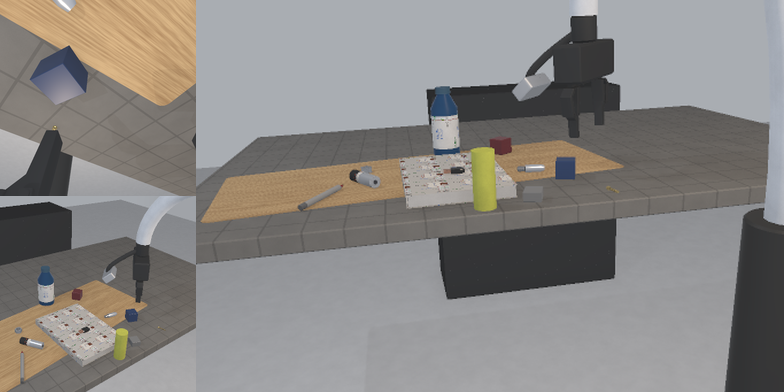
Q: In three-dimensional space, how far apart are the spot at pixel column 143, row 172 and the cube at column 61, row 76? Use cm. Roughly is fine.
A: It comes to 29 centimeters.
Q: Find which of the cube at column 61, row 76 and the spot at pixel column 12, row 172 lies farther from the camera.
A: The spot at pixel column 12, row 172 is more distant.
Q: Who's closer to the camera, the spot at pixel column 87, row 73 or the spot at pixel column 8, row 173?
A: The spot at pixel column 87, row 73, by the look of it.
